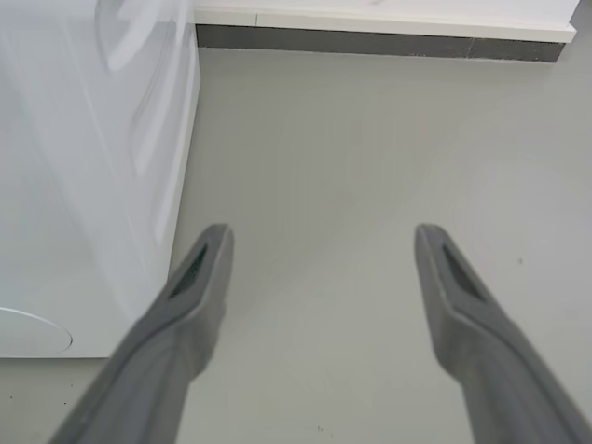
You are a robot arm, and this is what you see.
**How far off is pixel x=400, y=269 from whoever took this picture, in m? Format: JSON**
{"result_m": 0.562}

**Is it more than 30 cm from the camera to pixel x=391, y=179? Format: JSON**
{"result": true}

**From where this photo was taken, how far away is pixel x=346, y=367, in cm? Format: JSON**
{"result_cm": 48.4}

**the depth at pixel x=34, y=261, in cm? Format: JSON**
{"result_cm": 31.3}

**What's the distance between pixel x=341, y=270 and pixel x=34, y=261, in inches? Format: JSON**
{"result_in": 13.3}

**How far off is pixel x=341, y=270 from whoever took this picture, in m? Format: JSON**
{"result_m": 0.560}

